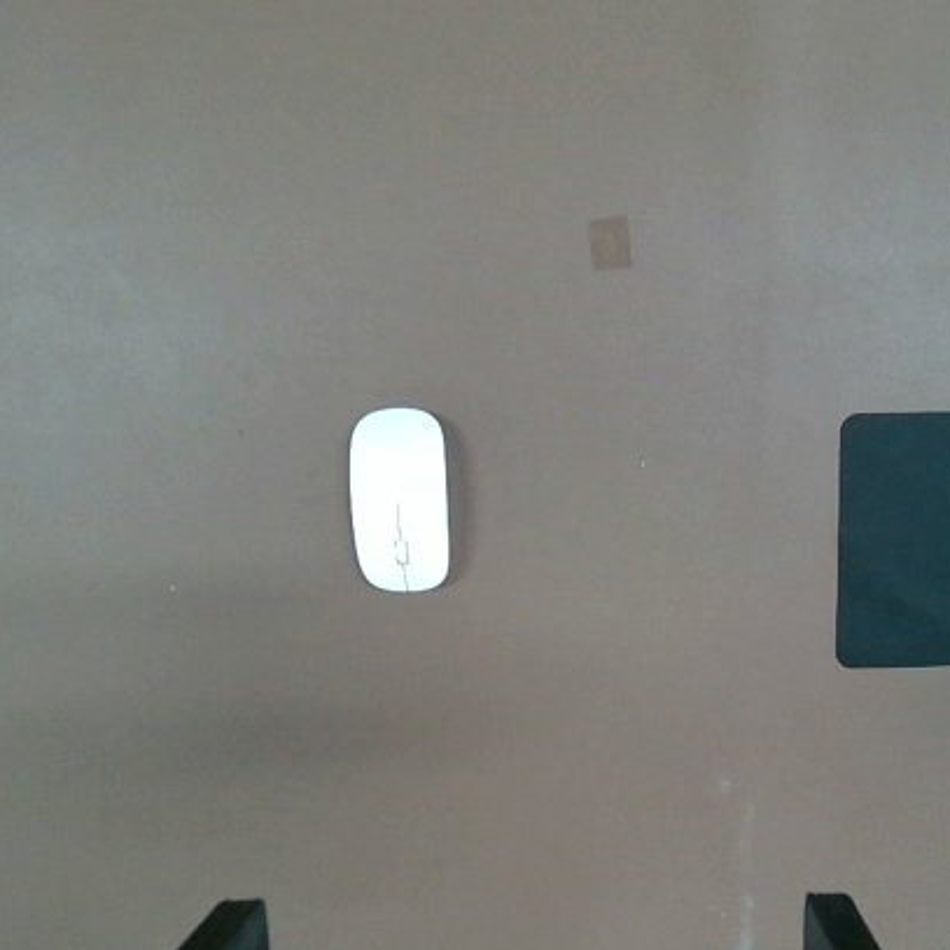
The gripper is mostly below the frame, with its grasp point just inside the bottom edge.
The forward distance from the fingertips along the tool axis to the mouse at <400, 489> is 0.404 metres.
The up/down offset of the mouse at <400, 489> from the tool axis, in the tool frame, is 0.077 metres up.
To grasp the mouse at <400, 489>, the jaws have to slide left.
